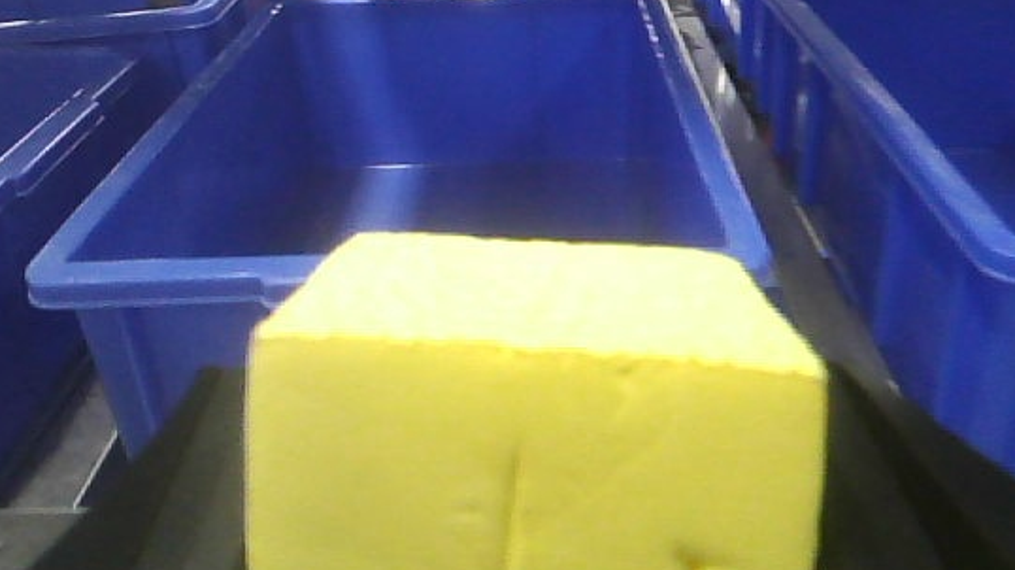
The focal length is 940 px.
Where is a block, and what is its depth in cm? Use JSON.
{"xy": [529, 395], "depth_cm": 7.5}
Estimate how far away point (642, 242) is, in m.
0.75
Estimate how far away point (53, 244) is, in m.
0.46
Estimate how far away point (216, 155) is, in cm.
64.1
